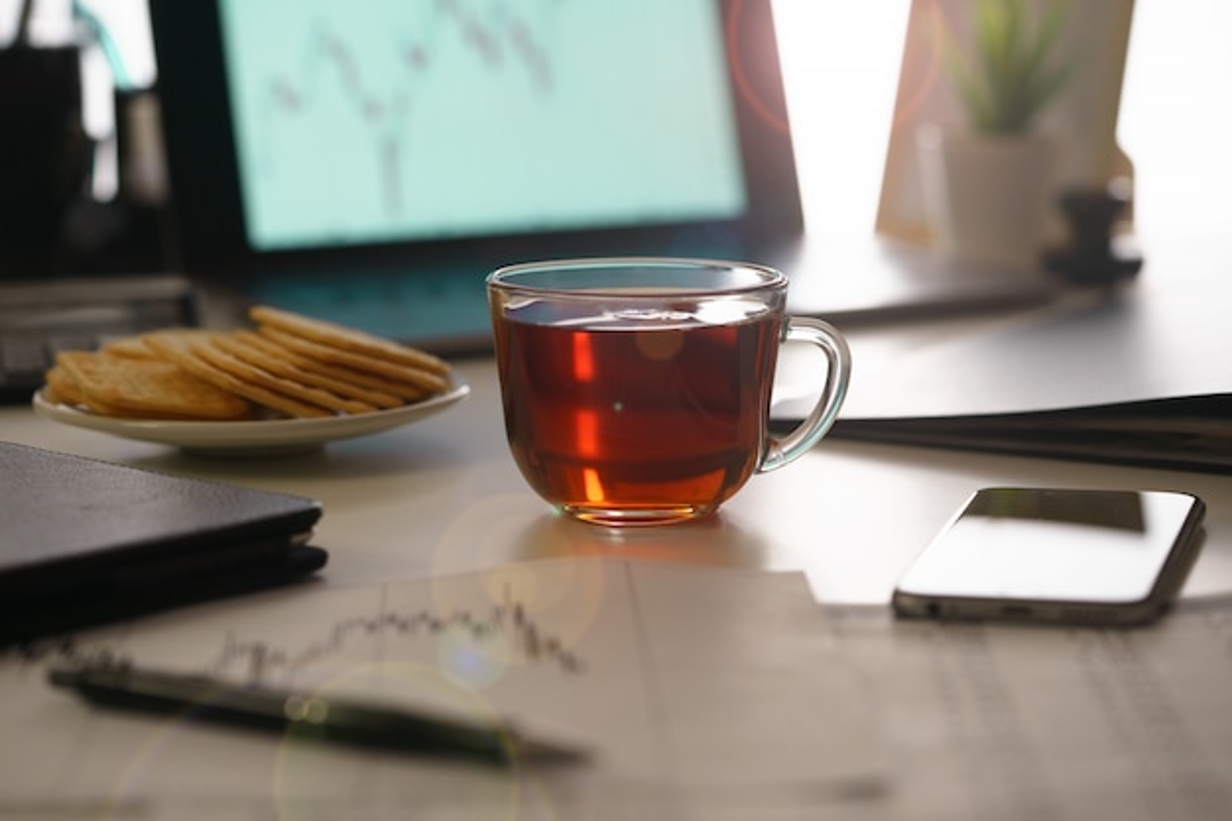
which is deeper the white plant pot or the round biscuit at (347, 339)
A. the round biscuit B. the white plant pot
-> B. the white plant pot
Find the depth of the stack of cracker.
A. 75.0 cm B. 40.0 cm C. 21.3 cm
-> A. 75.0 cm
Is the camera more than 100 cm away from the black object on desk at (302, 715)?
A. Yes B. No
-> B. No
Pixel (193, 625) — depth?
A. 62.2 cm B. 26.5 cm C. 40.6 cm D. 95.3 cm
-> A. 62.2 cm
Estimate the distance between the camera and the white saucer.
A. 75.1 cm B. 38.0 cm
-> A. 75.1 cm
